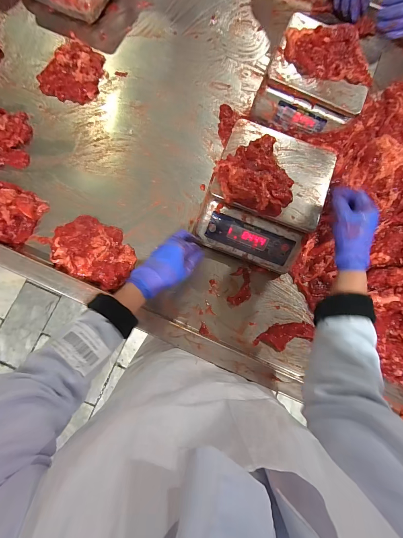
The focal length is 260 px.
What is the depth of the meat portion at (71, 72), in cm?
65.6
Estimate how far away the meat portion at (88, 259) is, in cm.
56.6
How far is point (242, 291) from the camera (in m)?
0.582
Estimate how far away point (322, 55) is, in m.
0.542
